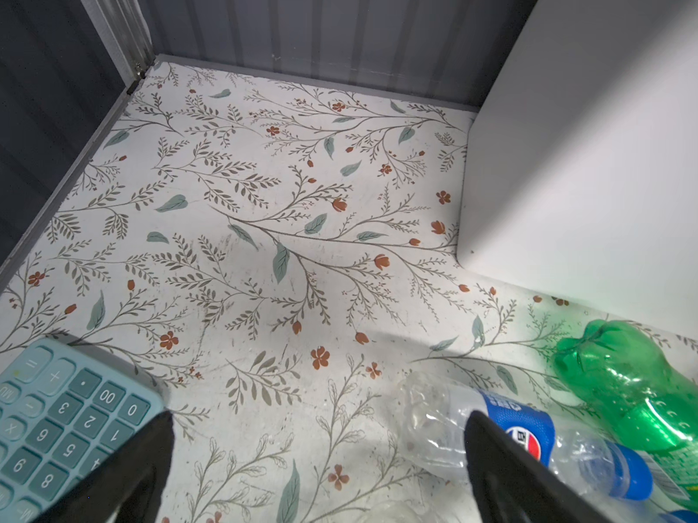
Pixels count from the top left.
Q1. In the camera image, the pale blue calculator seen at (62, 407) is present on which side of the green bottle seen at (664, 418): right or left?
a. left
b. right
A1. a

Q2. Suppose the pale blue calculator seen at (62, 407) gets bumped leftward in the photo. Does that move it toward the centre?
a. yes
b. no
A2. b

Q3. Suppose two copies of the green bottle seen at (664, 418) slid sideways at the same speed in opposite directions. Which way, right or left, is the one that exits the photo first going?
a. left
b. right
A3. b

